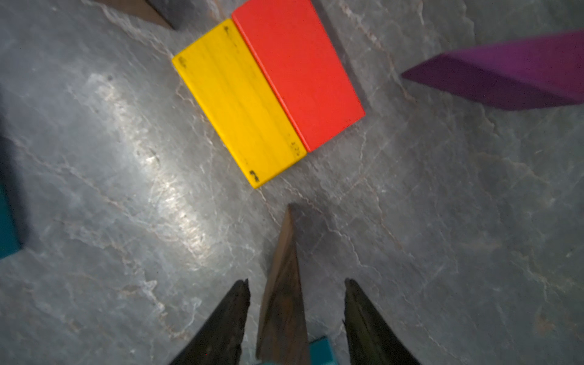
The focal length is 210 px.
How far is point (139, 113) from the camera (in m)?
0.096
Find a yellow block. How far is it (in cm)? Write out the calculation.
Position in the image: (220, 71)
Opposite edges: (211, 123), (269, 85)
Span in the image = sqrt((269 - 211)**2 + (123 - 85)**2) = 69 px
Physical span ~ 2.8 cm
Depth = focal length * physical span / span in the image = 210 * 2.8 / 69 = 8.5 cm
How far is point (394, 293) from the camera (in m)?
0.123
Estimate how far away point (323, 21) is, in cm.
9.5
